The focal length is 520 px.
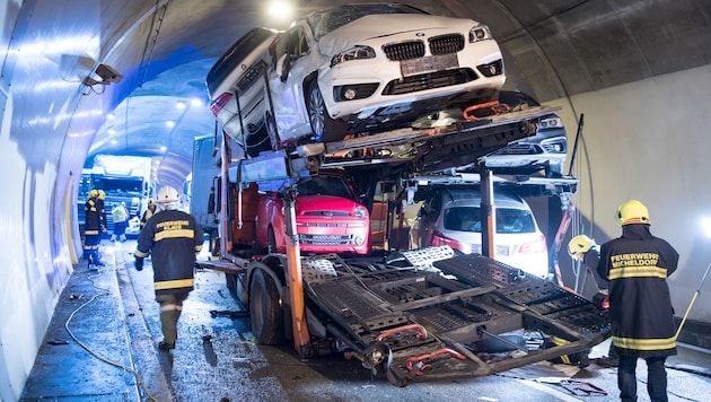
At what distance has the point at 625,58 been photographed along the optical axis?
364 inches

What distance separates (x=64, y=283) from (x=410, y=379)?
27.8 ft

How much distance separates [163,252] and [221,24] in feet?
20.0

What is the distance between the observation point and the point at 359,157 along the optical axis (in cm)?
632

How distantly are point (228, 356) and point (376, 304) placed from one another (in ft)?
7.19

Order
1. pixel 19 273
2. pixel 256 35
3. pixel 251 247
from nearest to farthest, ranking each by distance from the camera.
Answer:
pixel 19 273, pixel 256 35, pixel 251 247

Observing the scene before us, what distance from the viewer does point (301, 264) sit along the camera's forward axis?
248 inches

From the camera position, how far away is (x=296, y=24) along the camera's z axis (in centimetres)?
640

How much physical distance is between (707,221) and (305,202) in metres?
5.22

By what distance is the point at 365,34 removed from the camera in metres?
5.27

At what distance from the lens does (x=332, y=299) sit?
18.0 feet

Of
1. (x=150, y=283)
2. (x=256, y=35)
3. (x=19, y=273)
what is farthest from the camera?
(x=150, y=283)

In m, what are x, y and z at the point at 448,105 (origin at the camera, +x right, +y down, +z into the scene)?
(0.99, -1.01, 5.53)

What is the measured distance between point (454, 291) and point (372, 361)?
6.17 feet

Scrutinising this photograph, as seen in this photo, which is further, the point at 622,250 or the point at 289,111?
the point at 289,111

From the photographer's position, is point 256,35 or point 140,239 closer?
point 140,239

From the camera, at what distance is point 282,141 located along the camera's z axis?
685 cm

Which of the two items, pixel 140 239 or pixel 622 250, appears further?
pixel 140 239

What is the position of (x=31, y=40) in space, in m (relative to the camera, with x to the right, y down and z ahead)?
(-2.47, -1.22, 3.98)

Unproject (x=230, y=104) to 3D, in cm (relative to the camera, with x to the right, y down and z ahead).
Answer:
(-203, -157, 852)

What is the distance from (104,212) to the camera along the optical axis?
1514 cm

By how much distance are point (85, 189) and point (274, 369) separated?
22337 mm

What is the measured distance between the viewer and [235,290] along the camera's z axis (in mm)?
9945
